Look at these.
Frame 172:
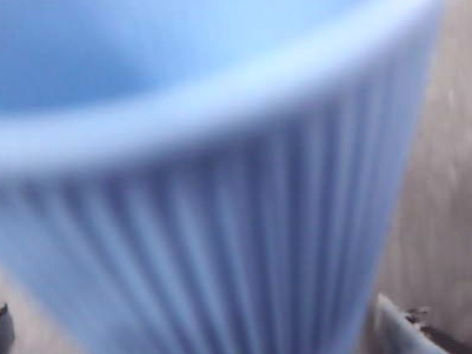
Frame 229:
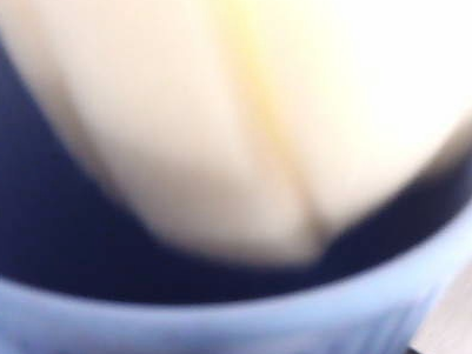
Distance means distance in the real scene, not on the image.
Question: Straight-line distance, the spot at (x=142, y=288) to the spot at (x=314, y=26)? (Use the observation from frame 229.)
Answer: Around 2.9 inches.

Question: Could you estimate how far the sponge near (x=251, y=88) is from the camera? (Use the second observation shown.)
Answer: It's roughly 3.7 inches from the lens.

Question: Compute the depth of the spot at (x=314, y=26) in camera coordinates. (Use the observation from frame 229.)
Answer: Maybe 3.7 inches.

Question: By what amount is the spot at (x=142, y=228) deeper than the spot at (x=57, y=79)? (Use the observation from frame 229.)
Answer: The spot at (x=142, y=228) is 1.1 inches farther back.

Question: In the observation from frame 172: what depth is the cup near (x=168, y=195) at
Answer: About 2.0 inches.

